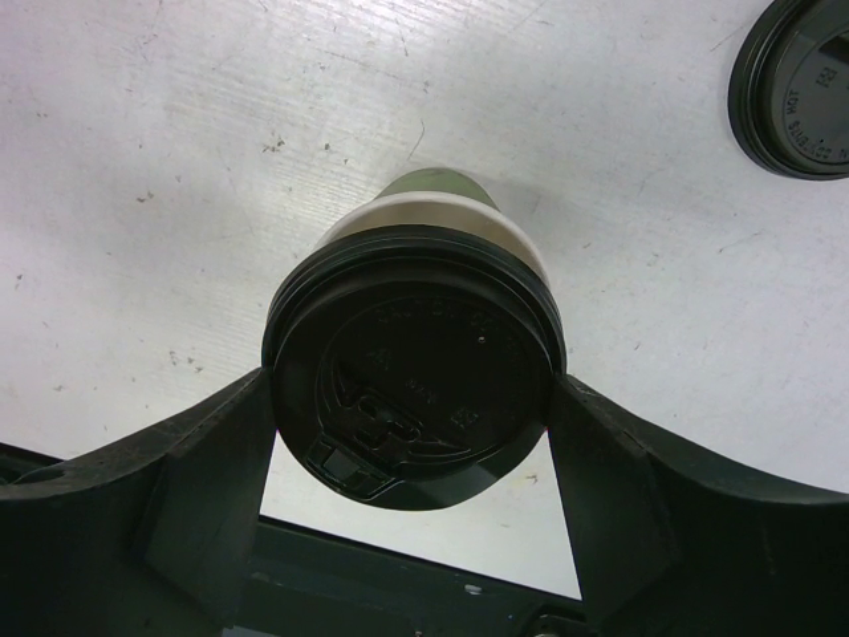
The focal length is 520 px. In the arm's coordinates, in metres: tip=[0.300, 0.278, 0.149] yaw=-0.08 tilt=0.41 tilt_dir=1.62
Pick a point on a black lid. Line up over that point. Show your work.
Black lid: pixel (414, 378)
Spot straight below the gripper: (411, 382)
Gap right in the image ≈ 0.001 m
Gap up in the image ≈ 0.007 m
Image right, in the arm's axes = (cos(yaw), sin(yaw)) = (cos(-0.08), sin(-0.08)) = (0.997, -0.080)
Image up, in the arm's axes = (-sin(yaw), cos(yaw)) = (0.080, 0.997)
Move = gap right × image right + gap up × image up = 0.001 × (0.997, -0.080) + 0.007 × (0.080, 0.997) = (0.002, 0.007) m
Target = tip + move = (0.300, 0.278) + (0.002, 0.007) = (0.302, 0.285) m
Length of the move = √(0.002² + 0.007²) = 0.007 m
Lined up before moving (within 0.02 m)? 0.007 < 0.02, so yes
